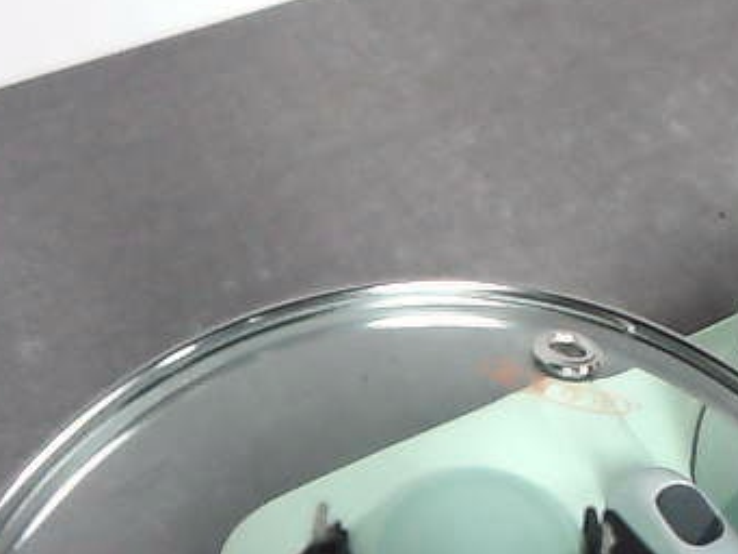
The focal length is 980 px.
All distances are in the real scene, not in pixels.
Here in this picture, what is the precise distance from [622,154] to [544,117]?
0.177 feet

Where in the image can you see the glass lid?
(154, 535)

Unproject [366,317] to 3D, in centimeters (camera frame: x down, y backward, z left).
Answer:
(0.8, -19.1, 0.0)

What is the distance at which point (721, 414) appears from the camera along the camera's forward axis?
0.178m

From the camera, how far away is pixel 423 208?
0.552 meters

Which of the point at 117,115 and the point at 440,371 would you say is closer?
the point at 440,371

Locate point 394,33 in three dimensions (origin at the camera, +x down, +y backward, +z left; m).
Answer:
(-0.158, -0.646, -0.017)

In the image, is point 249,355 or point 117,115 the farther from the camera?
point 117,115

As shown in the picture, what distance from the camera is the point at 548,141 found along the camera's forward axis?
0.578 metres

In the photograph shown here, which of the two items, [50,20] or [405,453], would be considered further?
[50,20]

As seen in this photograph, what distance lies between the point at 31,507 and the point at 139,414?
2.3 cm

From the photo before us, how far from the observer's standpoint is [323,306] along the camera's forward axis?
0.192 m

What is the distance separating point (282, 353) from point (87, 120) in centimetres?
45.6

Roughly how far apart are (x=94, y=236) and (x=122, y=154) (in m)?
0.062

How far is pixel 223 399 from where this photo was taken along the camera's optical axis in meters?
0.185

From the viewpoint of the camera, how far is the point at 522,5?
0.657 m

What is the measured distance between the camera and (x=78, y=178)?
0.578 m

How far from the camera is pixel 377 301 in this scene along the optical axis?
0.631 feet
